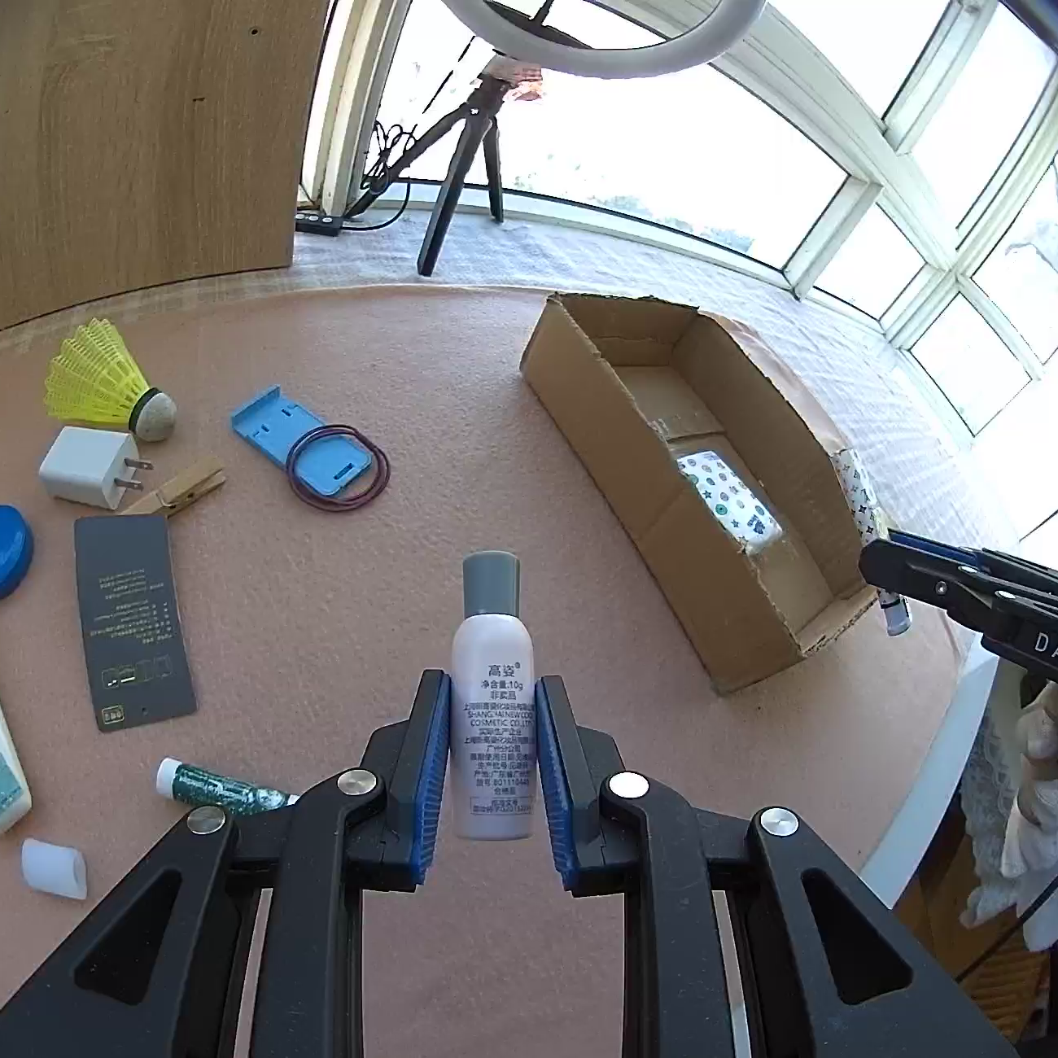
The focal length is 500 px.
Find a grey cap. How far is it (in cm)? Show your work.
Pixel: (491, 574)
Edges: (491, 550), (491, 613)
Size in pixels = 613 - 550 = 63 px
Real size ≈ 1.6 cm
Depth = focal length * real size / size in pixels = 500 * 1.6 / 63 = 12.7 cm
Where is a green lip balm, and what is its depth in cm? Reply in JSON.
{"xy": [188, 784], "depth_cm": 14.2}
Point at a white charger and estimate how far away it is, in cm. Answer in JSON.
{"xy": [93, 468], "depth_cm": 17.9}
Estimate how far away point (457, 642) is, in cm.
11.9
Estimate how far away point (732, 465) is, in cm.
35.1
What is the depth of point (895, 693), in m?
0.295
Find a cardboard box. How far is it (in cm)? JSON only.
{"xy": [644, 383], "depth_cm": 36.5}
